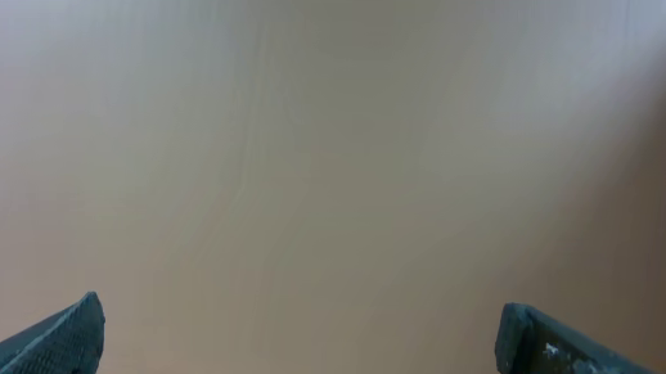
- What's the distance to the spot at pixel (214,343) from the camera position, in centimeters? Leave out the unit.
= 65.4
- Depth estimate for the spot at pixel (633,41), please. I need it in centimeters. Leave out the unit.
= 62.0
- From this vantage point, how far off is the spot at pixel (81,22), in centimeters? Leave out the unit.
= 66.5
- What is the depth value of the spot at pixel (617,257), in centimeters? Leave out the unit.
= 61.8
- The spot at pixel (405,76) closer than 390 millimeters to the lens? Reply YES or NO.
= NO.
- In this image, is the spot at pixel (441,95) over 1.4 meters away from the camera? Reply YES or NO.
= NO.
